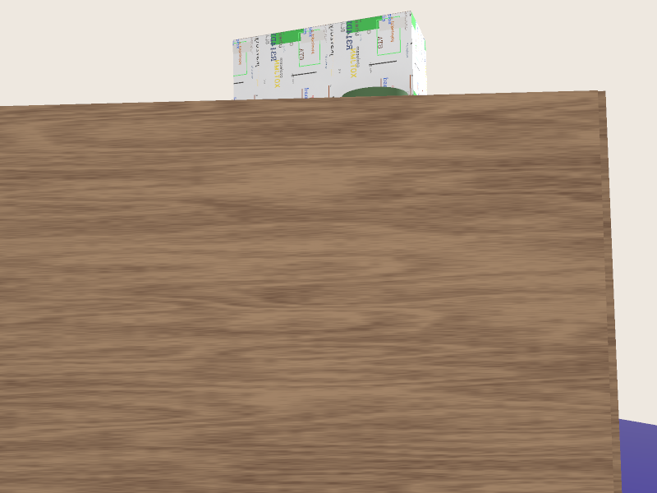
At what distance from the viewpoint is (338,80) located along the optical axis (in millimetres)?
506

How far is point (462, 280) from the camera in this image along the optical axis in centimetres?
39.3

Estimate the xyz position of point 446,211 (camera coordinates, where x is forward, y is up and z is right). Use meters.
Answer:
(0.395, 0.023, 0.079)

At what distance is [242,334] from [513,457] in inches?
7.74

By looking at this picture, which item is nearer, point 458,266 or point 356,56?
point 458,266

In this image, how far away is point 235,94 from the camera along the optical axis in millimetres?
539

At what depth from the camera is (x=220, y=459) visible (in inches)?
15.39

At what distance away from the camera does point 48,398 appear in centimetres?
39.4

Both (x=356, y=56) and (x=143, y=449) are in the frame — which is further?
(x=356, y=56)

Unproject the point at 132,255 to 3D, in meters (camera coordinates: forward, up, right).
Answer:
(0.397, -0.006, -0.132)

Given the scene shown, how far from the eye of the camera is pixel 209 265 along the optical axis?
0.396 m

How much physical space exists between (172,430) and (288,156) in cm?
19.9

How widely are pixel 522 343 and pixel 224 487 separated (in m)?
0.220

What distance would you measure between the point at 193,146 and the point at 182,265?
0.081 metres

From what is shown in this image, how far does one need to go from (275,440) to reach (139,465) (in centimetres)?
9.2

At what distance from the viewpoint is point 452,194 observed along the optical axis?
0.395 meters

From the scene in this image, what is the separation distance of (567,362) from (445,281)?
3.80 inches

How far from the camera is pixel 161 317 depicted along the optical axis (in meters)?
0.395

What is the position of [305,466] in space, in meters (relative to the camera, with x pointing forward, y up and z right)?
(0.390, -0.145, -0.015)

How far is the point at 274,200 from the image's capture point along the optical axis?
397 mm
